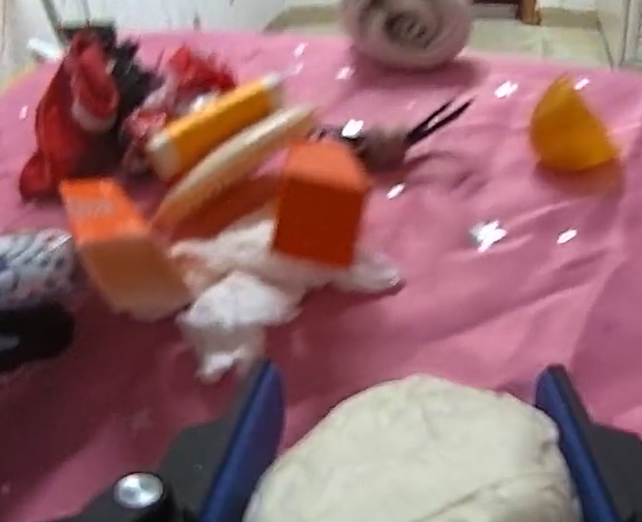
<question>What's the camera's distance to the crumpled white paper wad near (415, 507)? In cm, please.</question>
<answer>Around 7.5 centimetres.</answer>
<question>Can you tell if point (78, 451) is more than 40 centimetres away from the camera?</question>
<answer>No.</answer>
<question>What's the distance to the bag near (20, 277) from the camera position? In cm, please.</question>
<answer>Around 16.5 centimetres.</answer>
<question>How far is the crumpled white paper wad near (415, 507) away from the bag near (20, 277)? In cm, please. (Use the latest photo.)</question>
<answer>Around 14.0 centimetres.</answer>
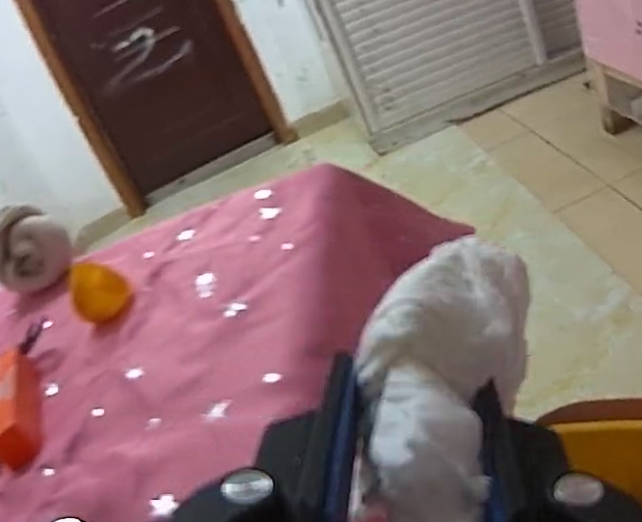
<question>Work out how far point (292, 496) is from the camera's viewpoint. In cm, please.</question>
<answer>Around 8.1 centimetres.</answer>
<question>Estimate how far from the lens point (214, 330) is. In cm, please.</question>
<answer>Around 30.5 centimetres.</answer>
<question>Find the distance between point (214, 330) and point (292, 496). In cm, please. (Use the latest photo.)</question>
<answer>Around 23.0 centimetres.</answer>
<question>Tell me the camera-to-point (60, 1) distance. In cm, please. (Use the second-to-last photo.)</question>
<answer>Around 130.6 centimetres.</answer>
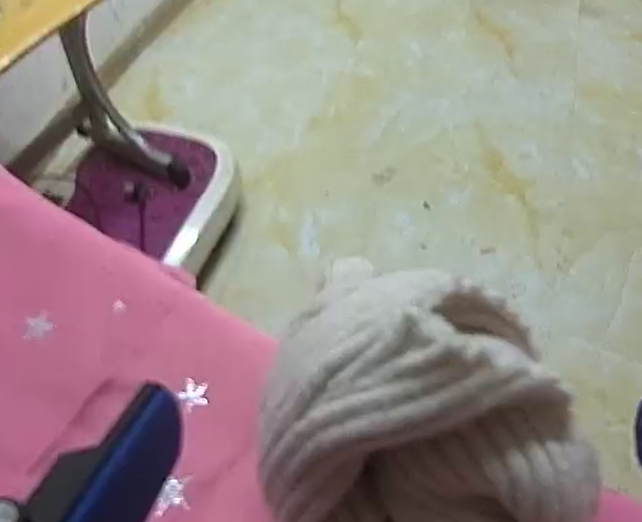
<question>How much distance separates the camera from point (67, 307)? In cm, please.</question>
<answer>Around 19.5 centimetres.</answer>
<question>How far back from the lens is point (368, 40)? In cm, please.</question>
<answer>Around 154.4 centimetres.</answer>
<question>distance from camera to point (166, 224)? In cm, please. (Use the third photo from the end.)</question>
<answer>Around 22.3 centimetres.</answer>
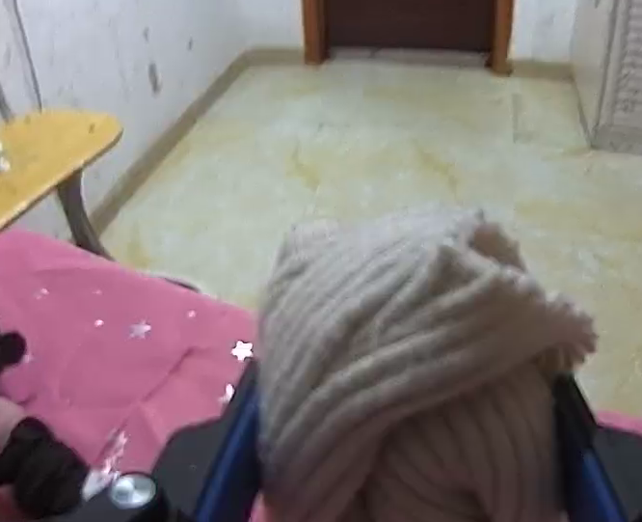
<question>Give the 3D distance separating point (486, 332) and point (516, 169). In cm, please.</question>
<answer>Around 181.4 centimetres.</answer>
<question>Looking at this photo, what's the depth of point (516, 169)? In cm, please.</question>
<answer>Around 179.0 centimetres.</answer>
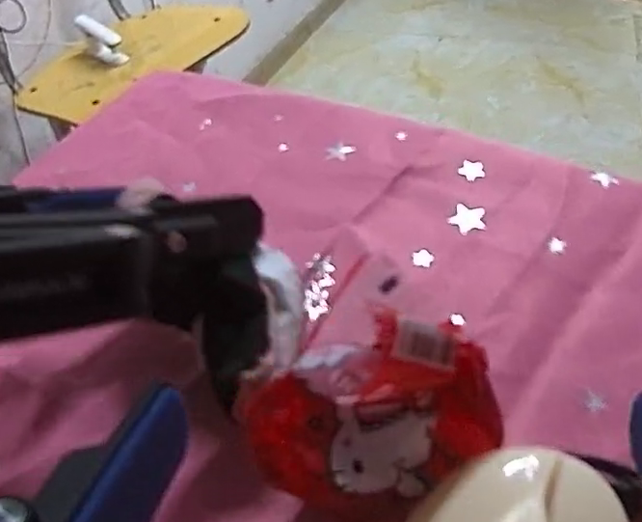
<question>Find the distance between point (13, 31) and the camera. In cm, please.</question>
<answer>Around 96.1 centimetres.</answer>
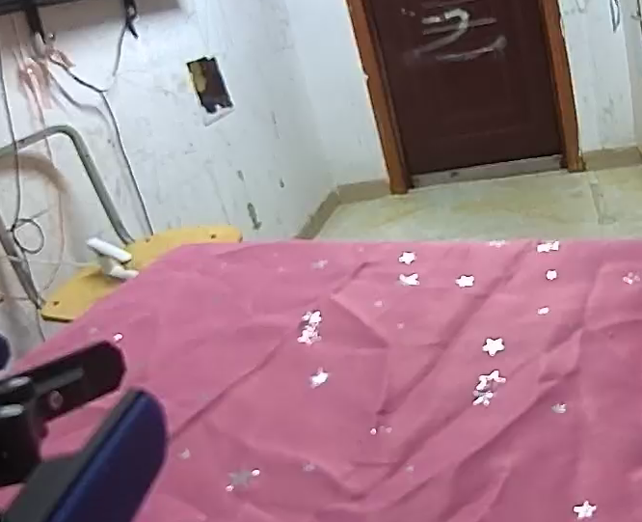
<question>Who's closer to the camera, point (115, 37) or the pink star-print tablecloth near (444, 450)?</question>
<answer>The pink star-print tablecloth near (444, 450).</answer>
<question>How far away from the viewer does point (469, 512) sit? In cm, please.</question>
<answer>Around 18.9 centimetres.</answer>
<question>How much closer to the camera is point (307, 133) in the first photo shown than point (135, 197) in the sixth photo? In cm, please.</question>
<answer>132.9 centimetres.</answer>
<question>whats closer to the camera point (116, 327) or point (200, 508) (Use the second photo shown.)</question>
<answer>Point (200, 508).</answer>
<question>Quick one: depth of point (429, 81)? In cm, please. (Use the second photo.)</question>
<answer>Around 212.7 centimetres.</answer>
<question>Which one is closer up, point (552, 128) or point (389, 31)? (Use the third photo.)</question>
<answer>Point (552, 128).</answer>
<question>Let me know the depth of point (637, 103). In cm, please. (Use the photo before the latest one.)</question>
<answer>Around 150.9 centimetres.</answer>
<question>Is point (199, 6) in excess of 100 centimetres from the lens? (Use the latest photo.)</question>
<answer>Yes.</answer>
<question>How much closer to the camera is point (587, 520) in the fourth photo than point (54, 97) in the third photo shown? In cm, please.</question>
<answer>121.3 centimetres.</answer>
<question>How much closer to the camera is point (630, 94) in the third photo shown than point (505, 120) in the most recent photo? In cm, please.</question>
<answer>116.4 centimetres.</answer>
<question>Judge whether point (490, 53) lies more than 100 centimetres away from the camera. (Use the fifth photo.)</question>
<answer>Yes.</answer>
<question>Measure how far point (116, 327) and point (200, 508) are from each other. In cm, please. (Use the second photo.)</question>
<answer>Around 29.7 centimetres.</answer>
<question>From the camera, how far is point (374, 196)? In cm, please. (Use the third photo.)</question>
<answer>Around 121.4 centimetres.</answer>
